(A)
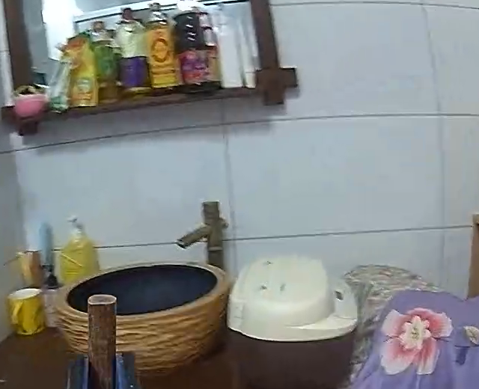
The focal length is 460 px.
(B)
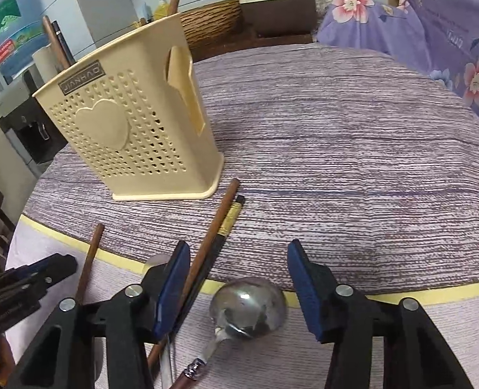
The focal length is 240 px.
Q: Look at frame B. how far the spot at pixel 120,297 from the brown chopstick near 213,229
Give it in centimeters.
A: 11.4
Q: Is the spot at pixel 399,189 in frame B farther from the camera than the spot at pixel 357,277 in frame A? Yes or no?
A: no
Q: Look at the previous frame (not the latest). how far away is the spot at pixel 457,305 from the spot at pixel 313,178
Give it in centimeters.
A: 48.8
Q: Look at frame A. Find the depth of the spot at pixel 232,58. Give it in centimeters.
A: 105.5
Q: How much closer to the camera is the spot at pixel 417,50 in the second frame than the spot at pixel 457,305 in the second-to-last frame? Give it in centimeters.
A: 34.2
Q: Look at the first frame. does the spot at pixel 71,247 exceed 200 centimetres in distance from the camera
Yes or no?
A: no
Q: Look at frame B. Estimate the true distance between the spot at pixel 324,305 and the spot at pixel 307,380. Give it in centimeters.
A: 7.7
